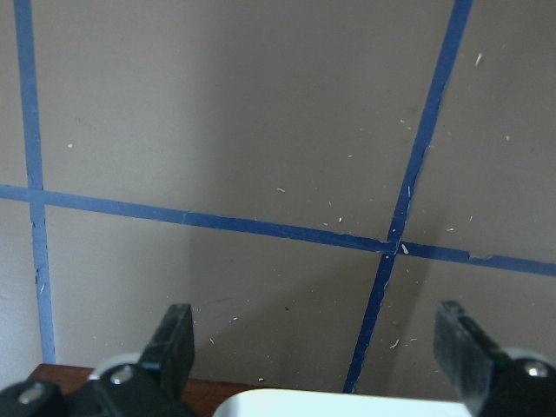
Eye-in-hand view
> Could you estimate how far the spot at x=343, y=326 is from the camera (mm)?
Maybe 302 mm.
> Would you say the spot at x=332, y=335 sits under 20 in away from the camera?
yes
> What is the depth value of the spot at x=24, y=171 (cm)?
Maybe 26.1 cm.
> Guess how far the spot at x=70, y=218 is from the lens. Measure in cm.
It's about 27.3 cm away.
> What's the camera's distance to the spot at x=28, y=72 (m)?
Somewhere near 0.238 m.
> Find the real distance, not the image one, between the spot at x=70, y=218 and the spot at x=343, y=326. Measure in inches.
roughly 8.1 in
